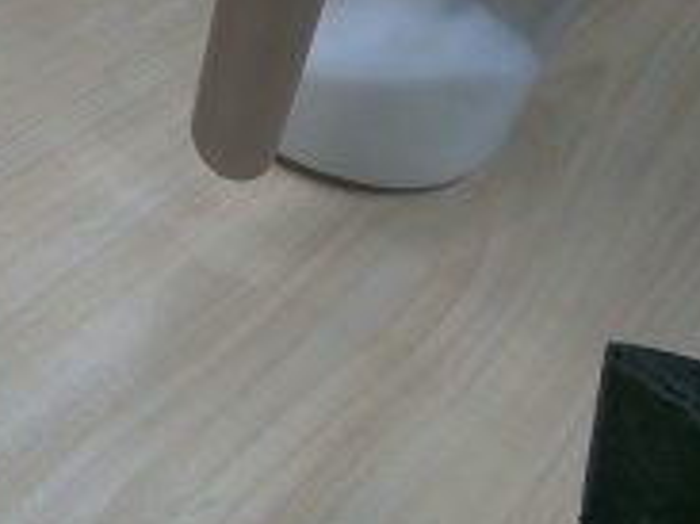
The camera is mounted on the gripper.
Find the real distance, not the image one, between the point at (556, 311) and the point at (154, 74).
Approx. 11.1cm.
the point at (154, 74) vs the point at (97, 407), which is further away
The point at (154, 74).
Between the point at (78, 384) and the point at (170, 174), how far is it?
Approx. 6.1cm.
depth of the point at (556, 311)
Approx. 18.8cm.
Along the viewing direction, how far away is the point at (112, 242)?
Approx. 16.6cm.
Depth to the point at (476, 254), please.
Approx. 19.4cm.
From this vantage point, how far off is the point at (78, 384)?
Approx. 14.2cm.
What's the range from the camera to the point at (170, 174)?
Approx. 18.5cm.
